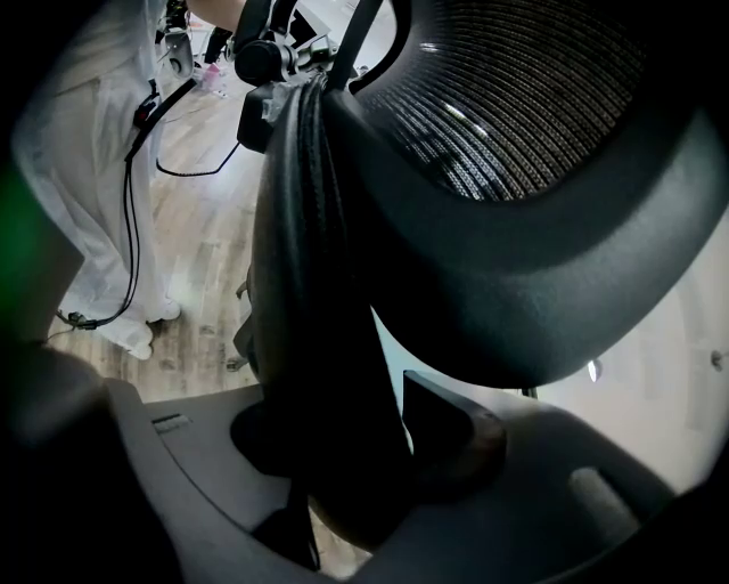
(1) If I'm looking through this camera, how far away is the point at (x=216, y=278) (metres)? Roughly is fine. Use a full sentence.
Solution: The range from the camera to the point at (x=216, y=278) is 0.80 m.
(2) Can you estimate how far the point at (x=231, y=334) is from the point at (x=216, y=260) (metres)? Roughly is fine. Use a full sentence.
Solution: A string stretched from the point at (x=216, y=260) to the point at (x=231, y=334) would measure 0.46 m.
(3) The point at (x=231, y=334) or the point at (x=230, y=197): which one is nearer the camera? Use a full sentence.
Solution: From the camera's viewpoint, the closer of the point at (x=231, y=334) and the point at (x=230, y=197) is the point at (x=231, y=334).
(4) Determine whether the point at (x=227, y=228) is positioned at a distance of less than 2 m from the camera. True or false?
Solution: True.
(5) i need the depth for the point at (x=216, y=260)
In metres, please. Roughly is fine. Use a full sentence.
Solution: The point at (x=216, y=260) appears at a camera distance of 0.83 m.
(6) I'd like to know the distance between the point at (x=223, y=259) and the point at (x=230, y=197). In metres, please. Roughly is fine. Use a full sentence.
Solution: A straight line from the point at (x=223, y=259) to the point at (x=230, y=197) would be 0.55 m long.
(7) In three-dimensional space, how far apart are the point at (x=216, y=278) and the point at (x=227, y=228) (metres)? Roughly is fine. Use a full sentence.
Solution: As the crow flies, the point at (x=216, y=278) to the point at (x=227, y=228) is 0.38 m.
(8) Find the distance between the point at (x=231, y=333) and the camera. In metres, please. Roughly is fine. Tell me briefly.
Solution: The depth of the point at (x=231, y=333) is 0.76 m.
